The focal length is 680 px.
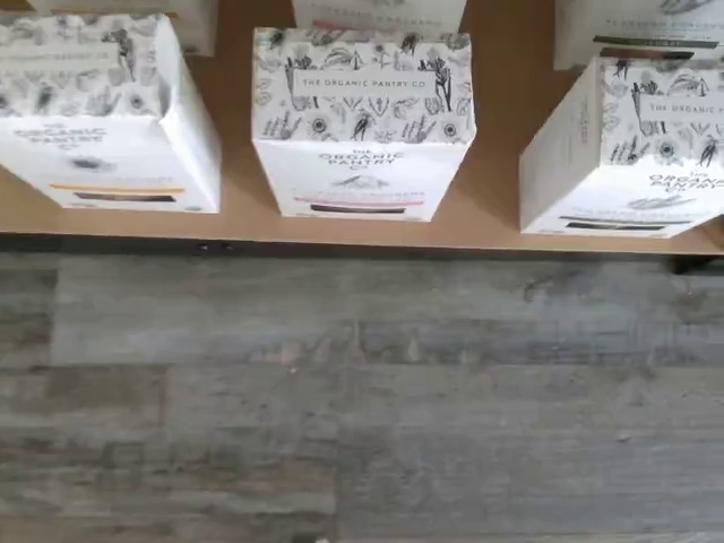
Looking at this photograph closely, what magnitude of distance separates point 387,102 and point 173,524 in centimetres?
39.9

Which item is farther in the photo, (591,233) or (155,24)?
(591,233)

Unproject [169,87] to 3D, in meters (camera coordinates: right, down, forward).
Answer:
(-0.110, -0.106, 0.372)

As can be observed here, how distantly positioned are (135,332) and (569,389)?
1.261 feet

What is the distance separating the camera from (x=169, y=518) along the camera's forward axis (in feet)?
1.875

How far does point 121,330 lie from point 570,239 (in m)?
0.388

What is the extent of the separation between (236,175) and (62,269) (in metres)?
0.186

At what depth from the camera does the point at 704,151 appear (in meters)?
0.372

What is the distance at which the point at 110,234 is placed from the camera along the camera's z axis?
0.544 meters

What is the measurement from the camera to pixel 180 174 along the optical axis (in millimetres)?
451

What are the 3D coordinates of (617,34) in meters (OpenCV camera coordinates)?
(0.182, -0.185, 0.509)

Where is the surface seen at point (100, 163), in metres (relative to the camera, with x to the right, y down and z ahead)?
(-0.170, -0.075, 0.430)

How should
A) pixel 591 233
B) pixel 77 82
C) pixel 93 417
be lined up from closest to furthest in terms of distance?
pixel 77 82, pixel 591 233, pixel 93 417

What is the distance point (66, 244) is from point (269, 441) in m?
0.246

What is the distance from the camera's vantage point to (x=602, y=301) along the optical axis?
0.620m

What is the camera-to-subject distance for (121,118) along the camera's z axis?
36.6 cm

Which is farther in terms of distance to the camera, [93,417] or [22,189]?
[93,417]

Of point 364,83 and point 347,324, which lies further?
point 347,324

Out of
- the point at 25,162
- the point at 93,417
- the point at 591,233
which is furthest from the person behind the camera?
the point at 93,417

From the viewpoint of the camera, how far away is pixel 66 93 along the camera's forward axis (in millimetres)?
365

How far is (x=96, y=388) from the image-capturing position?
587mm

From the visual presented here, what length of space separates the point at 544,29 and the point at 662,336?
28.8 centimetres

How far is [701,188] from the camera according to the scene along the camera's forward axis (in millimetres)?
405
